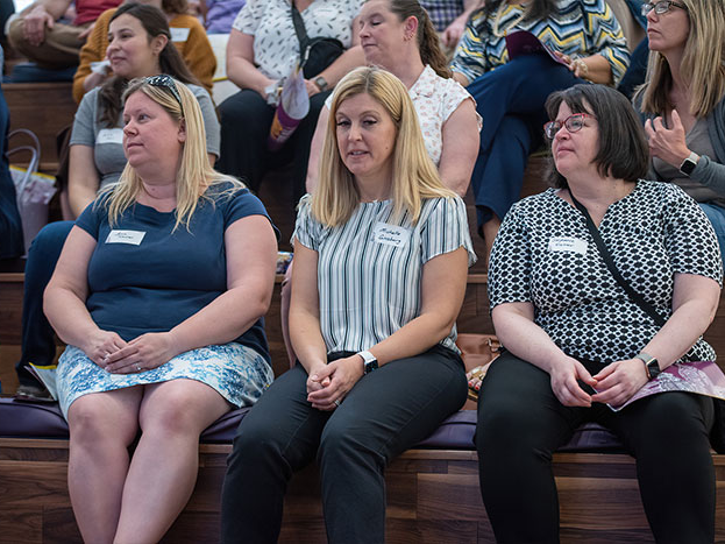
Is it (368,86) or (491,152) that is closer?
(368,86)

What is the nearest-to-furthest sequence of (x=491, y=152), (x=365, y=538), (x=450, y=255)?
(x=365, y=538) < (x=450, y=255) < (x=491, y=152)

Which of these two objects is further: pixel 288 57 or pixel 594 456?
pixel 288 57

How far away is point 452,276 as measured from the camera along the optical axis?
4.32 meters

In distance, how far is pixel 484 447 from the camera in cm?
377

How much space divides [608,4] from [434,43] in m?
1.40

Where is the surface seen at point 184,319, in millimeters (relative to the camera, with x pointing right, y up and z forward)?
(-447, -120, 4481)

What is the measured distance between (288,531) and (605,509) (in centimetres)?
76

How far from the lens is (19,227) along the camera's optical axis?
669 centimetres

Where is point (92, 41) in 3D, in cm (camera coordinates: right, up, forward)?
(-118, 100, 779)

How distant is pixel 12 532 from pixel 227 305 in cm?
77

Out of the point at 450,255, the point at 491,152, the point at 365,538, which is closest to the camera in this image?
the point at 365,538

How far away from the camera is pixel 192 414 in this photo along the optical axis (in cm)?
411

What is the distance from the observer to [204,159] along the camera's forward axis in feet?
16.3

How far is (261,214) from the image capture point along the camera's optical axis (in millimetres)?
4765

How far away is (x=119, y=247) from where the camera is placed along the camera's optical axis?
183 inches

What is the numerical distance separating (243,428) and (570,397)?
712 mm

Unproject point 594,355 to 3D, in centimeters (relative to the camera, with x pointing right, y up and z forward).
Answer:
(52, -19, 401)

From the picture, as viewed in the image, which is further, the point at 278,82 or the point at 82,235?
the point at 278,82

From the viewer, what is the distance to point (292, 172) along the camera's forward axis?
710 centimetres

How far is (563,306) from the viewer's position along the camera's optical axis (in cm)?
415

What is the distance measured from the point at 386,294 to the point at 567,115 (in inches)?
24.4

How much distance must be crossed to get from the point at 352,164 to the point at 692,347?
39.1 inches
